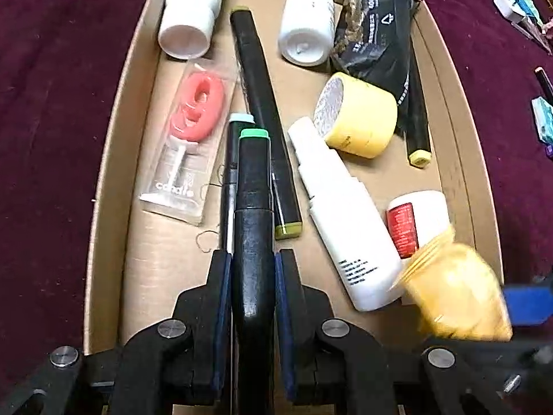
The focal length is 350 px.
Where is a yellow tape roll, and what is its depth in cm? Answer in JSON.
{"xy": [359, 116], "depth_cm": 16.2}
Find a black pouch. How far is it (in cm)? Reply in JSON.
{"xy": [379, 28], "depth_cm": 20.2}
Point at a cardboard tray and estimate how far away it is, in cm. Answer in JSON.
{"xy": [117, 142], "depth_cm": 13.7}
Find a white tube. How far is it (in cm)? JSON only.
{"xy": [342, 210], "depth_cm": 15.6}
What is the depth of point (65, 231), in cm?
14.2
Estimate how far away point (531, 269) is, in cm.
21.1
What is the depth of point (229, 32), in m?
0.211
